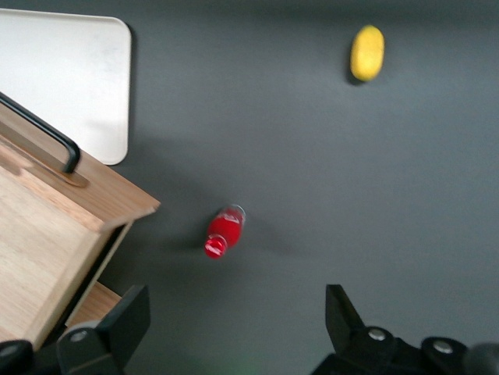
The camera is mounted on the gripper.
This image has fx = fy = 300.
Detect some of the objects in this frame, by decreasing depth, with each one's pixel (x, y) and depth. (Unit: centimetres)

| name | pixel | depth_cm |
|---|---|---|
| white tray | [72, 72] | 56.4 |
| yellow lemon | [367, 53] | 49.3 |
| red soda bottle | [225, 229] | 46.4 |
| wooden box | [59, 230] | 32.2 |

